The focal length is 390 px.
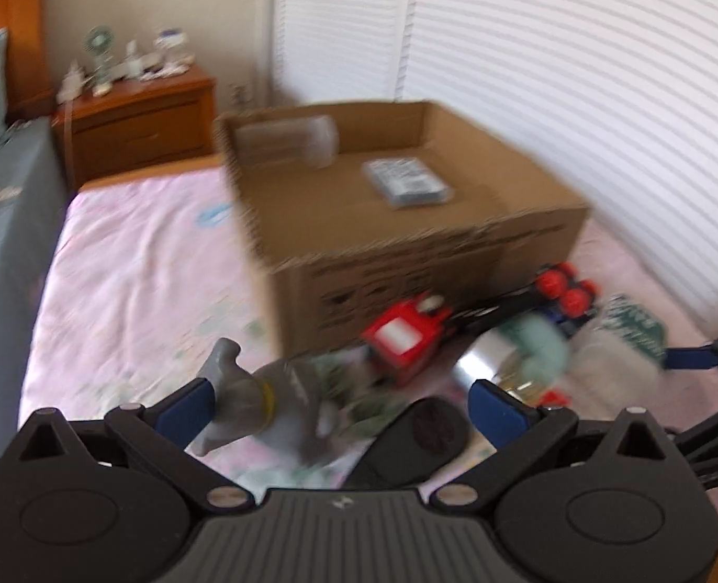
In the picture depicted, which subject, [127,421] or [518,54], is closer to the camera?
[127,421]

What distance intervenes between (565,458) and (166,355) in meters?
0.219

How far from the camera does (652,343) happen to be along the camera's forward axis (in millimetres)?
209

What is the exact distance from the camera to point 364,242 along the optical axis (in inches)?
11.43

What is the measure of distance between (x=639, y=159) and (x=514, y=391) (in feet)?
1.481

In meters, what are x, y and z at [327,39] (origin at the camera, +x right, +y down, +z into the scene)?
(-0.083, -0.737, 0.968)

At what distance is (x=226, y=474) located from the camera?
0.173m

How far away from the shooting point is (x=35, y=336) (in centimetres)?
20.9

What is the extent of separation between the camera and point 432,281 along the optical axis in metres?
0.228

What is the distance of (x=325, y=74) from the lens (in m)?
1.044

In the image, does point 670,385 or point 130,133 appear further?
point 130,133

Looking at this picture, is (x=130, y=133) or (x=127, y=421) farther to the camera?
(x=130, y=133)

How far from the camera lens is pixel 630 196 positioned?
1.465 feet

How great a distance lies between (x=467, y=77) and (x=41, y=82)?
45.58 inches

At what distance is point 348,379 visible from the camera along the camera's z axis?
223 millimetres

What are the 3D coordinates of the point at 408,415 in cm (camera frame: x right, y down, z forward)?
(2.6, 6.5, 19.7)

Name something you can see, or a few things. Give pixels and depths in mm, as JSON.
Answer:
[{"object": "small wrapped packet", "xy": [407, 182], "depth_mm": 338}, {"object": "wooden nightstand", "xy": [137, 116], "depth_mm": 853}]

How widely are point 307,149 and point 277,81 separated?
1227 millimetres
